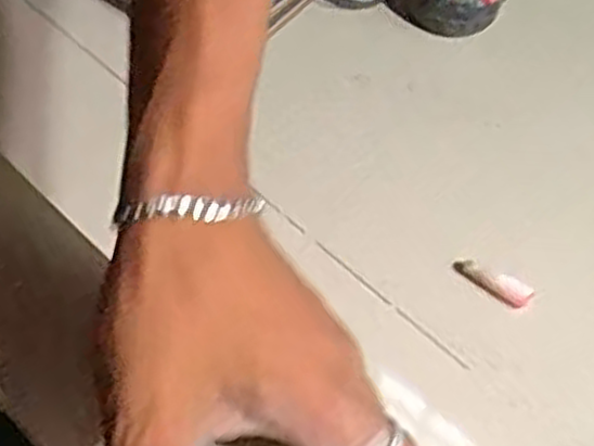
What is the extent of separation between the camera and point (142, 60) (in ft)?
0.976

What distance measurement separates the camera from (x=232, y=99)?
0.281m

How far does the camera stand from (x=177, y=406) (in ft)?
0.844

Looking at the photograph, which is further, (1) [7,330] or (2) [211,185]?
(1) [7,330]

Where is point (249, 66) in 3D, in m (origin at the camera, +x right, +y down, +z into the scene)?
(-0.016, -0.054, 0.287)

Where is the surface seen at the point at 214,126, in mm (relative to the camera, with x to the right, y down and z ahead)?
(-27, -32, 277)

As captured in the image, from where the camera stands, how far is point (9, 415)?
1.074 feet

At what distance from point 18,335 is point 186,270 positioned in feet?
0.377

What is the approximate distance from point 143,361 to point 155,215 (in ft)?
0.150

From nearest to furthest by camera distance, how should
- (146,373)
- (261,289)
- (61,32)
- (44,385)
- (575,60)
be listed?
(146,373)
(261,289)
(44,385)
(61,32)
(575,60)

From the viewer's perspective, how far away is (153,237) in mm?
266

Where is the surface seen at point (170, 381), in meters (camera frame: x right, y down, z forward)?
(-0.038, 0.048, 0.256)

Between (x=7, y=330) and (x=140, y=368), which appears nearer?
(x=140, y=368)

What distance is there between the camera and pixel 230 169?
0.279 meters

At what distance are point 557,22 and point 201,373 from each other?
1.634ft

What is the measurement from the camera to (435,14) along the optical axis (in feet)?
1.757

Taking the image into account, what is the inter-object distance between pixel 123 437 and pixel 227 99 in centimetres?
11.2

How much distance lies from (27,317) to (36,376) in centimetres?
2.7

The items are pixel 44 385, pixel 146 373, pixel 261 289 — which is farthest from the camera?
pixel 44 385

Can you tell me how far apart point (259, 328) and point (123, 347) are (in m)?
0.043

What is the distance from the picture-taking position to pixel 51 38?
53.9 cm

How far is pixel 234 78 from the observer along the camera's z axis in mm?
282

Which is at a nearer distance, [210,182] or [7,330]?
[210,182]
